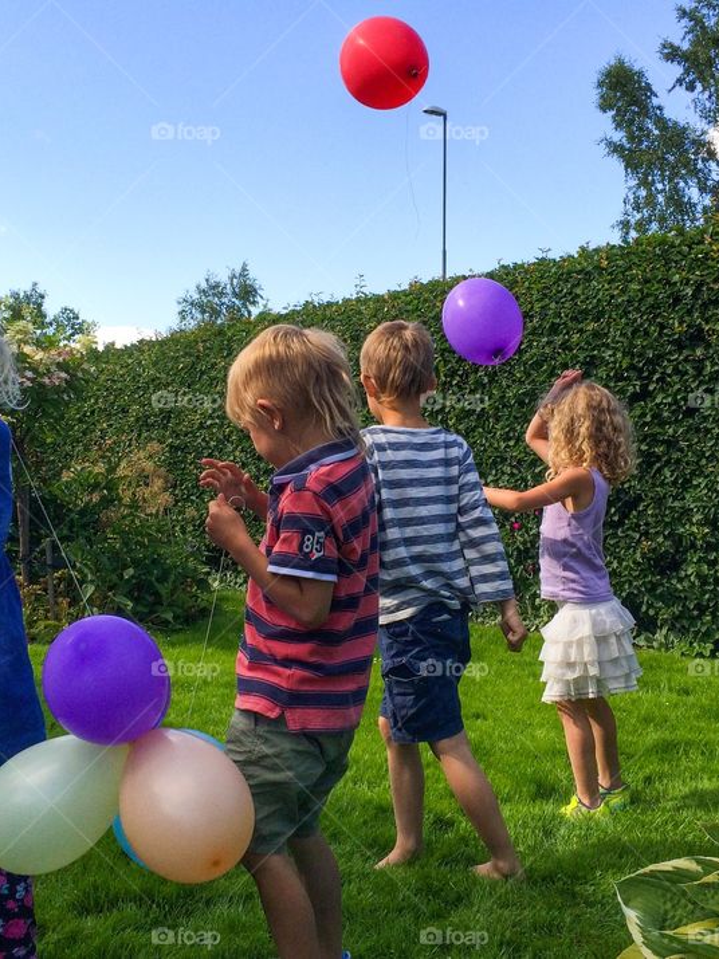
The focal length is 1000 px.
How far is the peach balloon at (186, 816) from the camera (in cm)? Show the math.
Edges: (188, 732), (189, 885)
Real size ≈ 30.0 cm
Apparent size = √((189 − 188)² + (885 − 732)²) = 153 px
Distance from the camera = focal length × real size ÷ apparent size = 1000 × 30.0 ÷ 153 = 196.1 cm
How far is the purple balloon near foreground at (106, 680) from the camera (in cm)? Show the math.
Edges: (106, 614), (106, 746)
Real size ≈ 26.2 cm
Apparent size = 746 − 614 = 132 px
Distance from the camera = focal length × real size ÷ apparent size = 1000 × 26.2 ÷ 132 = 198.5 cm
